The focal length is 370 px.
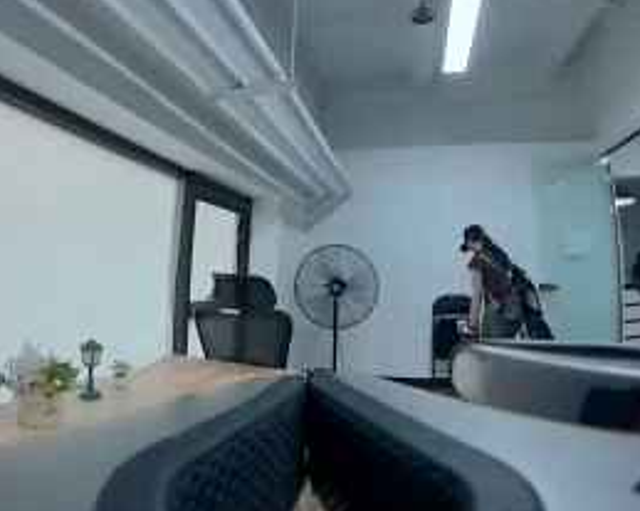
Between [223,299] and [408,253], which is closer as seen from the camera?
[223,299]

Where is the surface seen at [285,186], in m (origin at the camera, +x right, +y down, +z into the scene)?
(-0.302, -0.602, 3.194)

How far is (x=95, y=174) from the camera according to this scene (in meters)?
1.552

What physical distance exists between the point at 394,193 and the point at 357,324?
1.362 m

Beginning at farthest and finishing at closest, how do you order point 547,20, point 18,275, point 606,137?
point 606,137, point 547,20, point 18,275

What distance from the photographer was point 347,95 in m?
3.927

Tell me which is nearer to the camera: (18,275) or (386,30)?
(18,275)

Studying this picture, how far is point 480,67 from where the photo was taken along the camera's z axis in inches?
140.20

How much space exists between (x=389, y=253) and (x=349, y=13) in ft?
7.432

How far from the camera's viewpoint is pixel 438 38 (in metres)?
2.878

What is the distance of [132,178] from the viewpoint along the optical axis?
5.928 ft

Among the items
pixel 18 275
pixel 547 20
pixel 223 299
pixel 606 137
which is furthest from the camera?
pixel 606 137

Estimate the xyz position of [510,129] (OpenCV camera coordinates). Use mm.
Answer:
(2004, -1253, 3498)

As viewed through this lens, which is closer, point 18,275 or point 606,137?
point 18,275

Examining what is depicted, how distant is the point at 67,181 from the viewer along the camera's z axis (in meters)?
1.400

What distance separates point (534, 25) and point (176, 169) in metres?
3.344

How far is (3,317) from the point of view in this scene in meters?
1.133

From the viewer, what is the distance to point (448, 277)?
3.536 m

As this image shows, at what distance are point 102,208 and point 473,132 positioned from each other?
347.9 cm

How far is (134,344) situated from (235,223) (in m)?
1.360

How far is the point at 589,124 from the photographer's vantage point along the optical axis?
3.302 meters

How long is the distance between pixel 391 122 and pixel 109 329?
331.5 cm

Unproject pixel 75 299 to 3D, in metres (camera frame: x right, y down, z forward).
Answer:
(-1.078, 0.231, 1.482)
